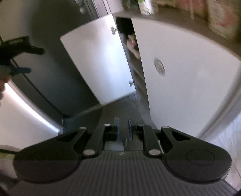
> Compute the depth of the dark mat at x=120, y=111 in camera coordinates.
Estimated at 46.9 in.
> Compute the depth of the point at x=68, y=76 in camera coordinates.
Estimated at 40.1 in.
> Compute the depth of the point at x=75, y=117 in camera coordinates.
Estimated at 51.6 in.
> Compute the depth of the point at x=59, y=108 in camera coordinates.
Estimated at 48.3 in.
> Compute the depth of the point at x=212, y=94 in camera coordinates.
Estimated at 7.4 in.
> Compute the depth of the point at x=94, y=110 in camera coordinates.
Estimated at 51.6 in.
